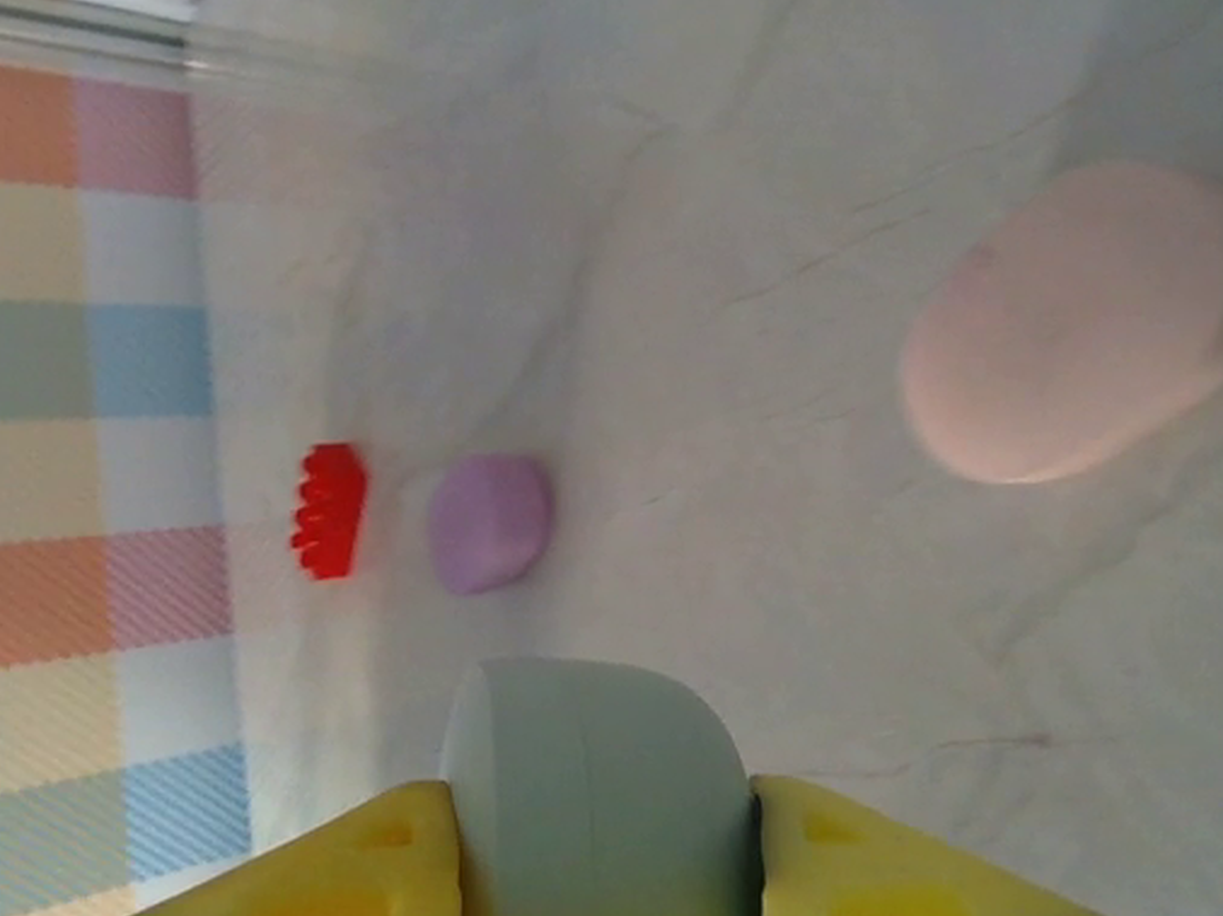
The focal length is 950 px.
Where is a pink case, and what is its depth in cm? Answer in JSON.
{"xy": [1088, 325], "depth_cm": 14.7}
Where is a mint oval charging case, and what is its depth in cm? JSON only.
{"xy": [598, 733], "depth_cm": 8.3}
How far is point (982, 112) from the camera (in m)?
0.187
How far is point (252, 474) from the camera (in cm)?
62.7
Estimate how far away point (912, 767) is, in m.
0.211
